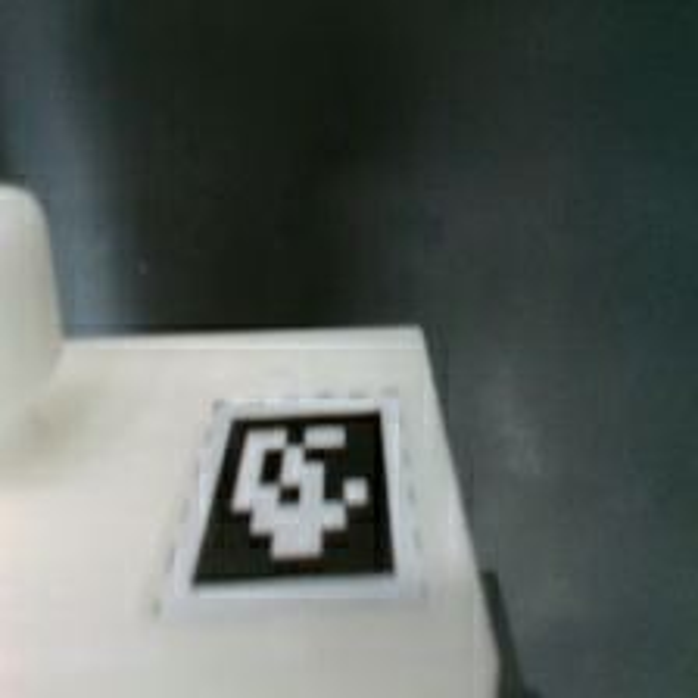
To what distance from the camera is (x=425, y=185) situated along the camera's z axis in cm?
12.5

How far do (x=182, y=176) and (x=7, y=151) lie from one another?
4.4 cm

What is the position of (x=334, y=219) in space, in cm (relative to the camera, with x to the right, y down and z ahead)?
(-0.5, -1.8, 12.7)

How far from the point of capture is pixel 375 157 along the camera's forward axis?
123mm

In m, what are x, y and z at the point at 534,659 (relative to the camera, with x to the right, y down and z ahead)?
(0.058, 0.057, 0.159)

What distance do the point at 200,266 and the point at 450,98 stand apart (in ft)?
0.225

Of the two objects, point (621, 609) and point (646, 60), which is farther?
point (621, 609)

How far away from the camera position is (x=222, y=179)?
126 mm

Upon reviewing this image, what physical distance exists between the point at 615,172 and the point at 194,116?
0.344ft

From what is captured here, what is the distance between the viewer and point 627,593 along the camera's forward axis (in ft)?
0.500

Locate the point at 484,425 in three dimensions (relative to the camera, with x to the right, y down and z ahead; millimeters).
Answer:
(37, 13, 140)

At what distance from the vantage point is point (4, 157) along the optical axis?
4.94 inches

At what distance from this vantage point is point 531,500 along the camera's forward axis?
14.5cm

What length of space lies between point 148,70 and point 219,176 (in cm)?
2.1

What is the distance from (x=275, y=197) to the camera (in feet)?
0.414

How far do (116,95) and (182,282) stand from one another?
0.030 meters

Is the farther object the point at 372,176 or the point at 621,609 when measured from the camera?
the point at 621,609

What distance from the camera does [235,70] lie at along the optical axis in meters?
0.119

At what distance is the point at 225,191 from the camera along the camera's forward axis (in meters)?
0.126

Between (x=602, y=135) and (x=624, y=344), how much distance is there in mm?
34

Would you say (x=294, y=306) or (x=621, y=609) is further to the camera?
(x=621, y=609)
